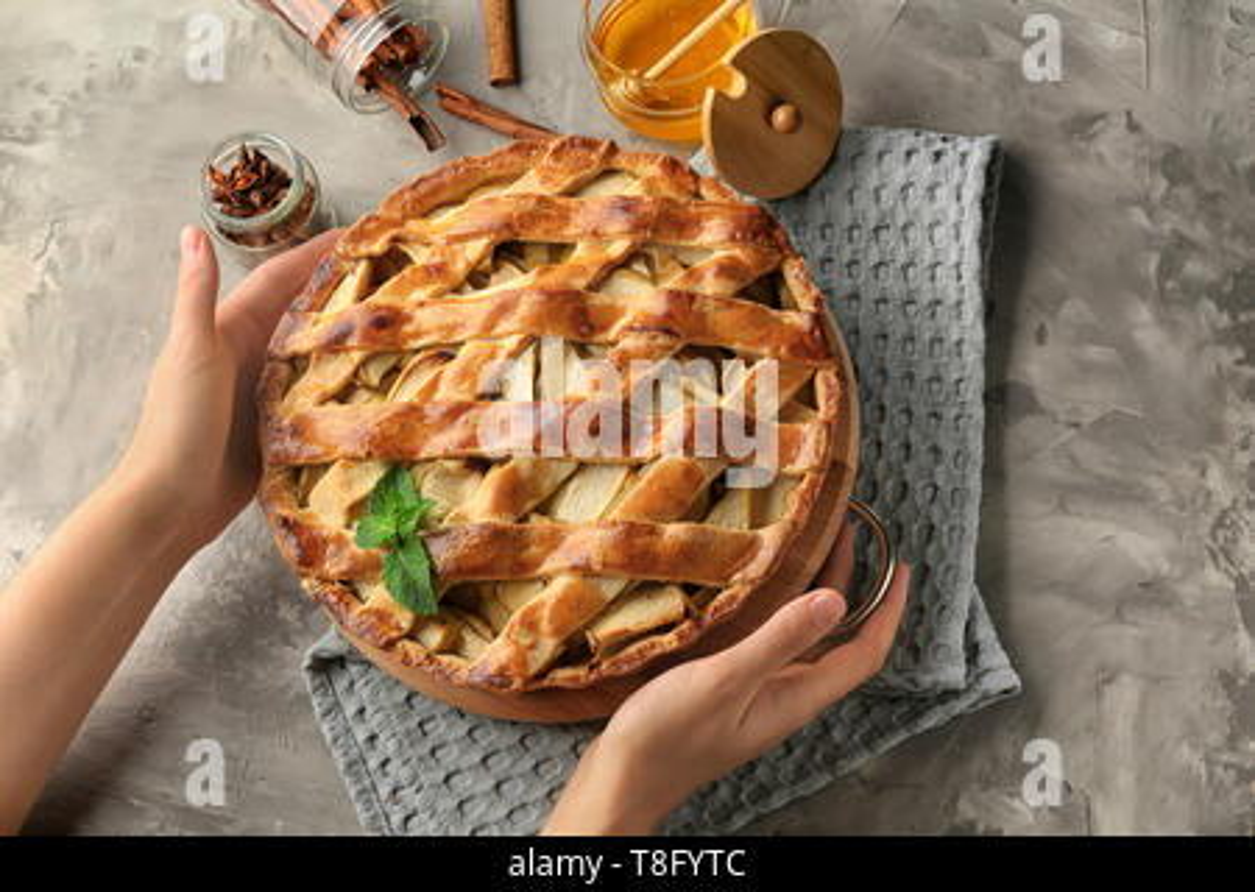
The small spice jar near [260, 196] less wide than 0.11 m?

yes

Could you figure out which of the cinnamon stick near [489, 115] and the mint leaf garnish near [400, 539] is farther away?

It would be the cinnamon stick.

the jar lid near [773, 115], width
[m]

I'd put it at 0.073 m.

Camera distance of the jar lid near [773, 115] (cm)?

Estimated at 81.8 cm.

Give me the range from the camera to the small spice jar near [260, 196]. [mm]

It's about 861 mm away.

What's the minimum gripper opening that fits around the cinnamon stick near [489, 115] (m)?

0.010 m

